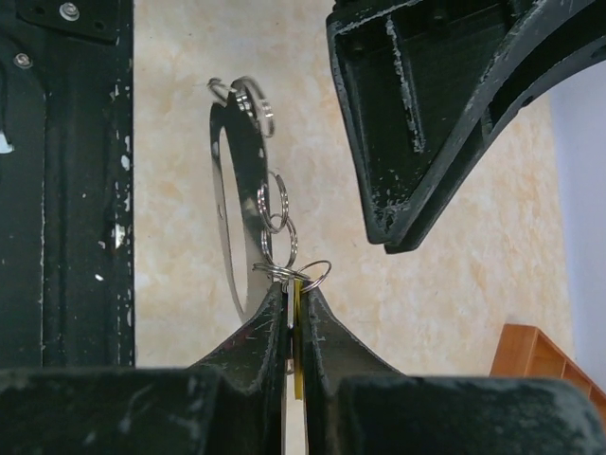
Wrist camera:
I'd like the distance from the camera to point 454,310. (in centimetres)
53.6 centimetres.
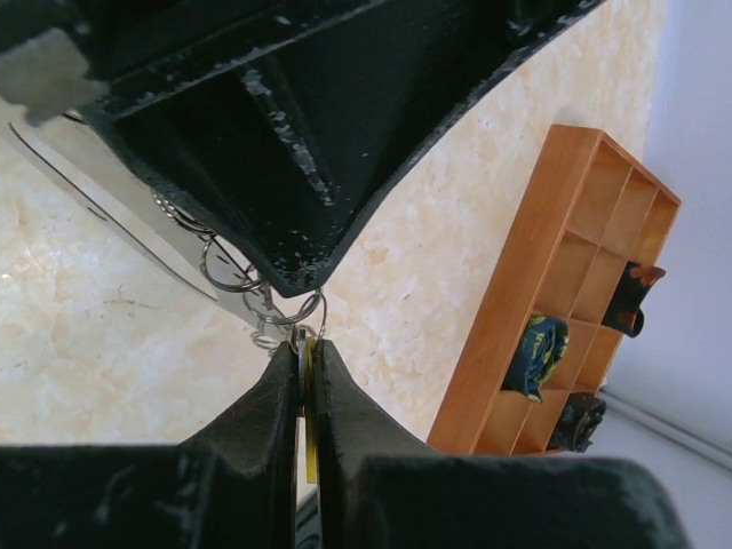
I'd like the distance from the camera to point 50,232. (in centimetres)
23.3 centimetres.
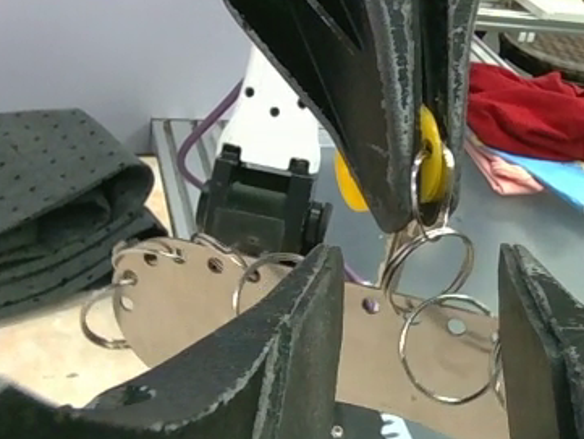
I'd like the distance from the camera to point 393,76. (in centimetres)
13.8 centimetres.
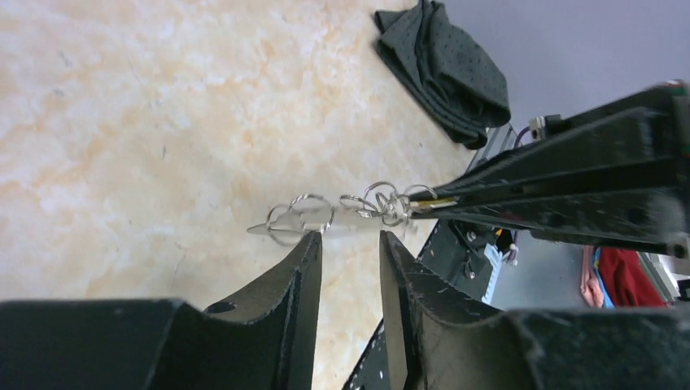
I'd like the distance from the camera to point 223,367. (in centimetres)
4.9 centimetres.
